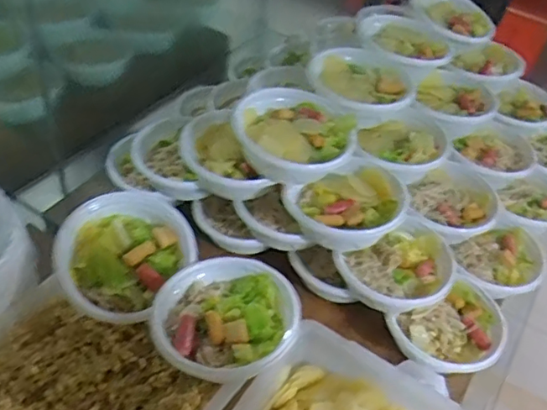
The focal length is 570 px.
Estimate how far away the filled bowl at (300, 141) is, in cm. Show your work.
Opposite edges: (231, 125), (355, 125)
Real size: about 17.5 cm
Apparent size = 355 - 231 = 124 px
Distance from the camera = focal length * real size / apparent size = 570 * 17.5 / 124 = 80.4 cm
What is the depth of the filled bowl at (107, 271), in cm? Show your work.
Opposite edges: (51, 254), (198, 254)
Real size: about 19.1 cm
Apparent size = 198 - 51 = 147 px
Distance from the camera = focal length * real size / apparent size = 570 * 19.1 / 147 = 74.1 cm
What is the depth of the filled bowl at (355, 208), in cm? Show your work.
Opposite edges: (299, 227), (405, 186)
Real size: about 15.9 cm
Apparent size = sqrt((405 - 299)^2 + (227 - 186)^2) = 114 px
Distance from the camera = focal length * real size / apparent size = 570 * 15.9 / 114 = 79.5 cm
